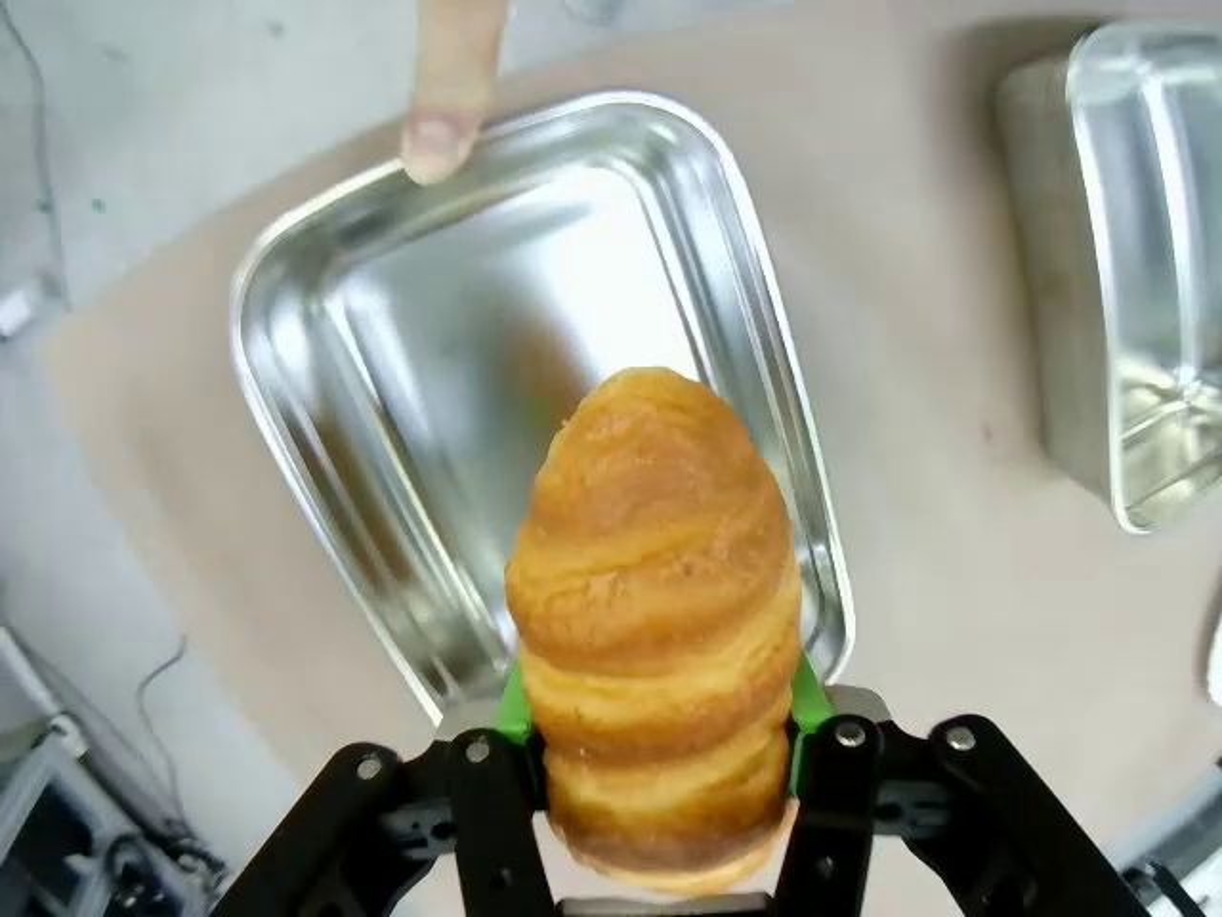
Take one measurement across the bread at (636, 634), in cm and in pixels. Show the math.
Physical size ≈ 4.5 cm
Edges: (520, 652), (798, 611)
Apparent size = √((798 - 520)² + (652 - 611)²) = 281 px
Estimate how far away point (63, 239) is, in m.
0.910
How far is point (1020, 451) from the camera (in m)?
0.248
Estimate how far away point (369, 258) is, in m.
0.191
